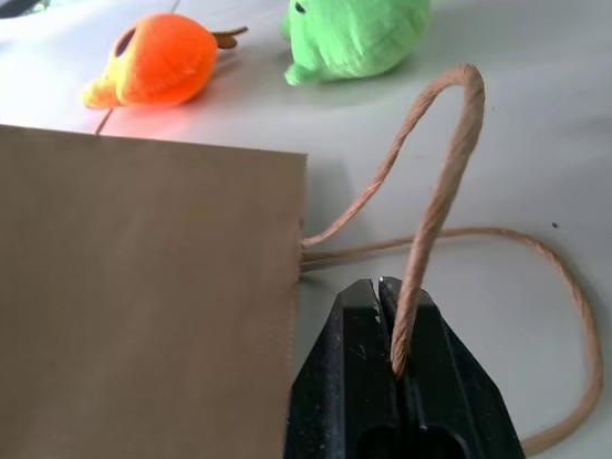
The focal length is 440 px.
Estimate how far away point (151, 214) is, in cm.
18.4
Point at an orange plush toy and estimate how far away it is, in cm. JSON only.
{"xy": [162, 60], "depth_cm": 25.0}
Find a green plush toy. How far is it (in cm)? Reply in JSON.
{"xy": [344, 39], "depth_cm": 22.5}
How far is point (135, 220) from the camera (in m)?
0.18
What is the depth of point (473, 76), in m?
0.07
